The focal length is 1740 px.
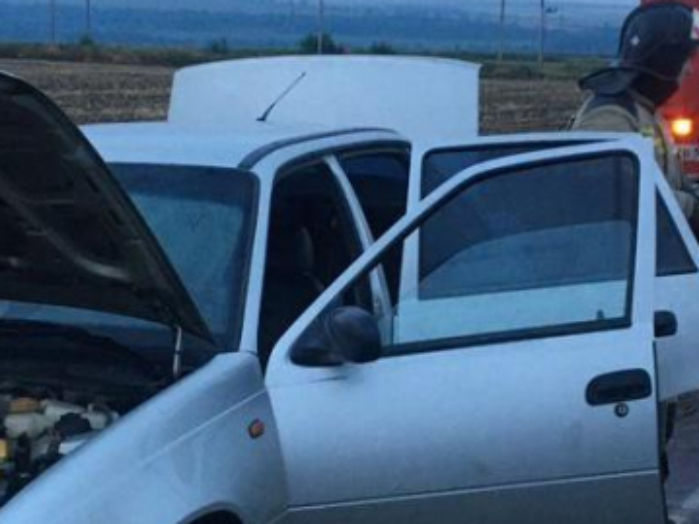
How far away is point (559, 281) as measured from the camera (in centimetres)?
533

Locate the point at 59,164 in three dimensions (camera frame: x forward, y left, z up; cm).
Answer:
(420, 70, 23)

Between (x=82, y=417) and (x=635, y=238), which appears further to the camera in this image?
(x=635, y=238)

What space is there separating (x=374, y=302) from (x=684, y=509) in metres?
2.30

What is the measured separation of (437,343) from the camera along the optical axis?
498cm

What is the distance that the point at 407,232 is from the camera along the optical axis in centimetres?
522

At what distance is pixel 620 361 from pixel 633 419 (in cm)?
17

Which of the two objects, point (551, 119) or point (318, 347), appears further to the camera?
point (551, 119)

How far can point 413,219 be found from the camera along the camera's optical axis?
5.23 m

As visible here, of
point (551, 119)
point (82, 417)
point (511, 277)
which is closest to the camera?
point (82, 417)

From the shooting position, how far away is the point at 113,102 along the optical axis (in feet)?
99.7

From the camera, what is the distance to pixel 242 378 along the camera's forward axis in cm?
468

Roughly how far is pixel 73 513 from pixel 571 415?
1700mm

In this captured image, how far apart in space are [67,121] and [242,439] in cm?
103

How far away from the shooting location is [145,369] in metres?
4.72

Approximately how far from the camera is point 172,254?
16.8ft

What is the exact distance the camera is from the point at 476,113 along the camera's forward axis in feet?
27.2

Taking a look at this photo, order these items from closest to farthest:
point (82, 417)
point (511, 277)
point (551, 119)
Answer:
1. point (82, 417)
2. point (511, 277)
3. point (551, 119)

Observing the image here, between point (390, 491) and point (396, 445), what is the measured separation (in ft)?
0.43

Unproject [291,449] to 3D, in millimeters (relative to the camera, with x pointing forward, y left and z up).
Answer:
(4757, 160, -513)

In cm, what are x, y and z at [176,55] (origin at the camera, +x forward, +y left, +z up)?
(5243, 521, 619)

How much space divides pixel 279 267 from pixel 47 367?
0.93 metres

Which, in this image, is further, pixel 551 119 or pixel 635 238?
pixel 551 119
